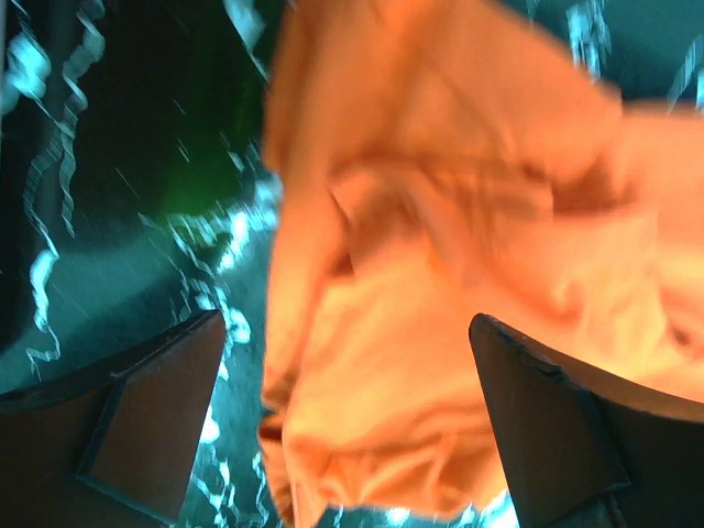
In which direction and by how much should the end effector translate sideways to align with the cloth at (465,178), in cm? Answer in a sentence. Compared with the fingertips, the cloth at (465,178) sits off to the side by 4.7 cm right.
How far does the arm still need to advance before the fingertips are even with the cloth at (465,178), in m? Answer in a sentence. In the gripper's forward direction, the gap from the tips to the cloth at (465,178) measures 0.058 m.
